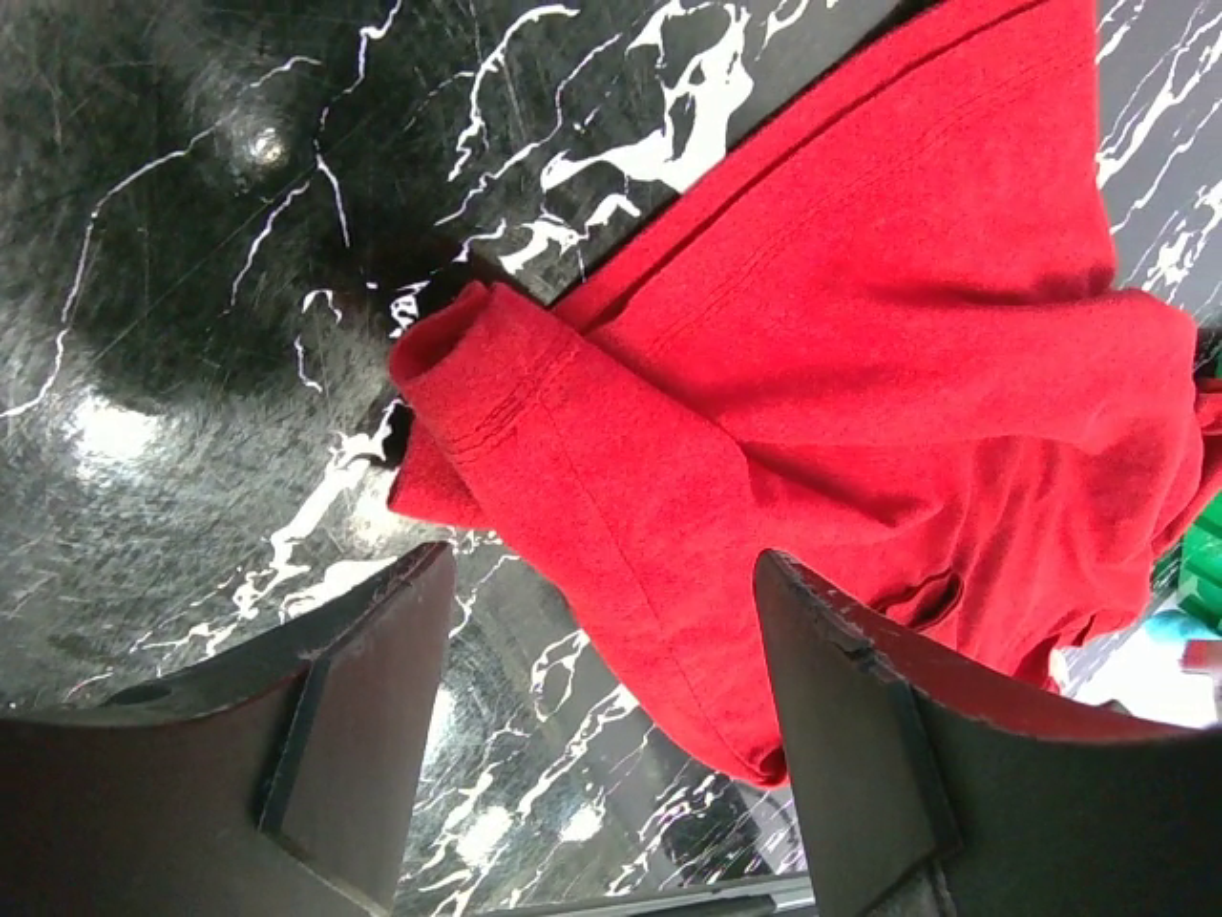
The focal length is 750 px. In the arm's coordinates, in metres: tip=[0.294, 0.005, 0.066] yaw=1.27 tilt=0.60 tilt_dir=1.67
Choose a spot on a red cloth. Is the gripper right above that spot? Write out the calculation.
Red cloth: pixel (867, 363)
Where the gripper would land: (530, 477)
Gap right in the picture ≈ 0.117 m
Gap up in the picture ≈ -0.006 m (measured parallel to the ground, though from here the point appears above the landing spot)
Picture right, in the arm's axes = (cos(yaw), sin(yaw)) = (cos(1.27), sin(1.27)) = (0.296, 0.955)
Picture up, in the arm's axes = (-sin(yaw), cos(yaw)) = (-0.955, 0.296)
Move = gap right × picture right + gap up × picture up = 0.117 × (0.296, 0.955) + (-0.006) × (-0.955, 0.296) = (0.040, 0.110) m
Goal = tip + move = (0.294, 0.005) + (0.040, 0.110) = (0.334, 0.115) m
Distance to move = √(0.040² + 0.110²) = 0.117 m
Lined up (within 0.02 m)? 0.117 ≥ 0.02, so no
